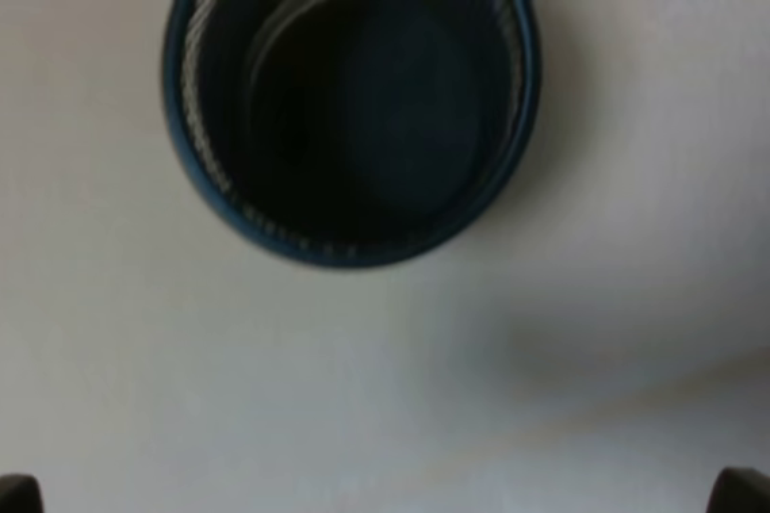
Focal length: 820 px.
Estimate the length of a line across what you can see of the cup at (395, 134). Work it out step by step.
Real span ~ 8.9 cm
Edge pixels: (169, 134), (531, 134)
Span in pixels = 531 - 169 = 362 px
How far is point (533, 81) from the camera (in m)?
0.202
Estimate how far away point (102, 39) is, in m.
0.289
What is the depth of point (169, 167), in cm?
29.4
